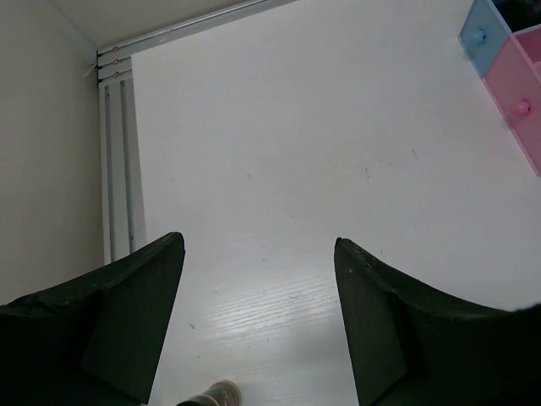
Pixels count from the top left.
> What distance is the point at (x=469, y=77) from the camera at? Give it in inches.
From the viewpoint of this photo, the point at (x=469, y=77) is 17.3 in away.
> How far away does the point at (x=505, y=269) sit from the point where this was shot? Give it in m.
Along the camera's viewing axis, the point at (x=505, y=269) is 0.359 m out.
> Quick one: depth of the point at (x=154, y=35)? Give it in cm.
The range from the camera to the point at (x=154, y=35) is 58.3 cm.
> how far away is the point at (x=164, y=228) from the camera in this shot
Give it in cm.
From where the picture was taken, the point at (x=164, y=228) is about 44.7 cm away.
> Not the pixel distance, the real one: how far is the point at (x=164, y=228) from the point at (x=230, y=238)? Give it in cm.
The distance of the point at (x=164, y=228) from the point at (x=230, y=238) is about 9.4 cm.
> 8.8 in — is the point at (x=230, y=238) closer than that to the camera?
No
